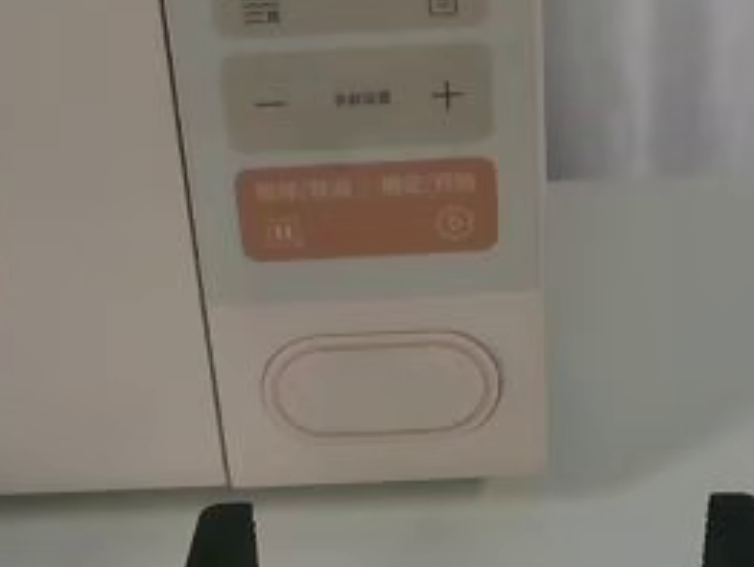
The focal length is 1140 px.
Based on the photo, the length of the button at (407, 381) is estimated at 0.056 m.
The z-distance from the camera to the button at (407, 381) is 0.271 m.
